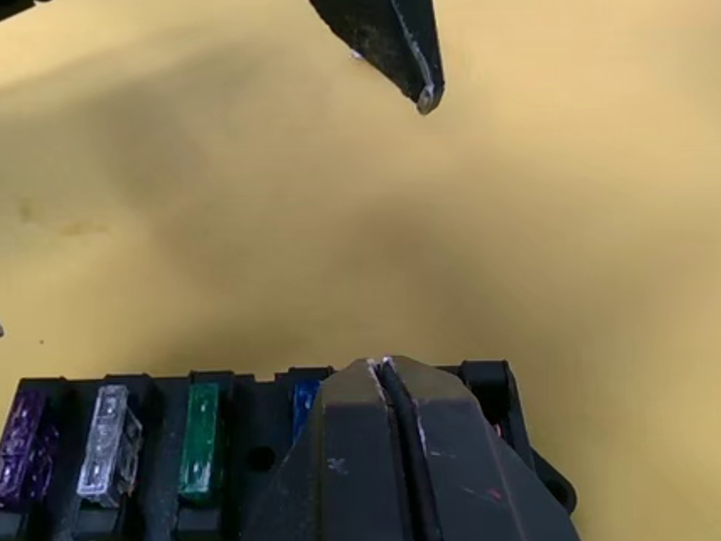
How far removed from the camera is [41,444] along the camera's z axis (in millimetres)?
111

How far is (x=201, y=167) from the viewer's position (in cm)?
19.4

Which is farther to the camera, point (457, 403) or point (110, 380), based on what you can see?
point (110, 380)

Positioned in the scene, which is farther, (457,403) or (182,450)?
(182,450)

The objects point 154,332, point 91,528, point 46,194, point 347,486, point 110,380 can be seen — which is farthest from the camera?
point 46,194

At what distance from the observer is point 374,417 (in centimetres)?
7.3

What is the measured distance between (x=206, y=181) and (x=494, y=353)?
0.095 metres

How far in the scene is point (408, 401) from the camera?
8.1cm

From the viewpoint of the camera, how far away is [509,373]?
11.8 cm

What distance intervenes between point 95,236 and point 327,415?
125 mm

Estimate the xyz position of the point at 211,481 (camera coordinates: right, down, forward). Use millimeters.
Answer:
(-24, 34, 104)

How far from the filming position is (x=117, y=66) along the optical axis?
0.758 feet

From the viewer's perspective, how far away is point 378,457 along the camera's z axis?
0.067m

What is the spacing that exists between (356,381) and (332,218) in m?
0.091

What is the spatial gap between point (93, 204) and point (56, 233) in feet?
0.044

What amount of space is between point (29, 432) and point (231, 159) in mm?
107

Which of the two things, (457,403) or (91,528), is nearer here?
(457,403)

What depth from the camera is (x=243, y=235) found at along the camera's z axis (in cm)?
17.5

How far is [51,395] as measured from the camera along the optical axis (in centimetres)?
11.9

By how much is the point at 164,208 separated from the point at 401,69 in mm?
94

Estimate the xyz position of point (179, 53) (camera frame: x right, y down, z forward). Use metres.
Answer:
(-0.064, -0.076, 0.235)

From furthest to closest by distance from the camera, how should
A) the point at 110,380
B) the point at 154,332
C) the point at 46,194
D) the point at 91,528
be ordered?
the point at 46,194, the point at 154,332, the point at 110,380, the point at 91,528

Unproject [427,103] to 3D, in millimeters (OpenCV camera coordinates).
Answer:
(11, -27, 112)
